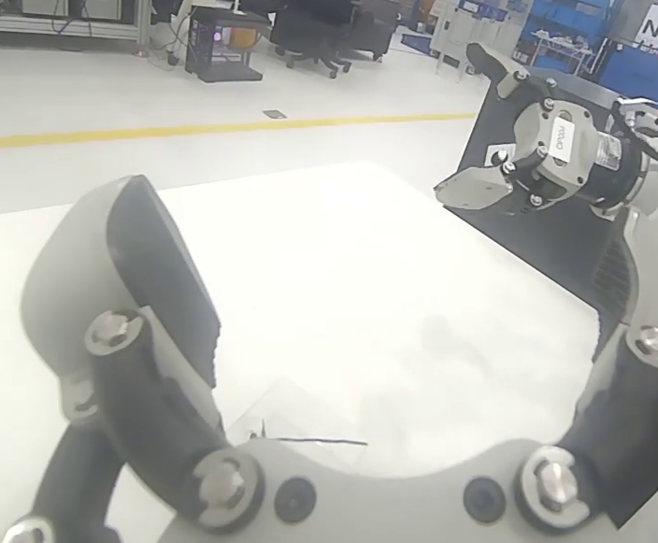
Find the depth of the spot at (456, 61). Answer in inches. 228.1 inches
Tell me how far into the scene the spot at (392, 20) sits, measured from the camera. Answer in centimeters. 459.6 centimeters
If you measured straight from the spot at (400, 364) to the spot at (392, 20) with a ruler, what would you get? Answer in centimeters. 505.9 centimeters
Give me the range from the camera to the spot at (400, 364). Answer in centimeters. 50.0 centimeters
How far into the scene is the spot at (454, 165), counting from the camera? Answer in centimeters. 281.3 centimeters
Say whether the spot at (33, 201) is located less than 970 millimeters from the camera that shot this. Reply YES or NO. NO
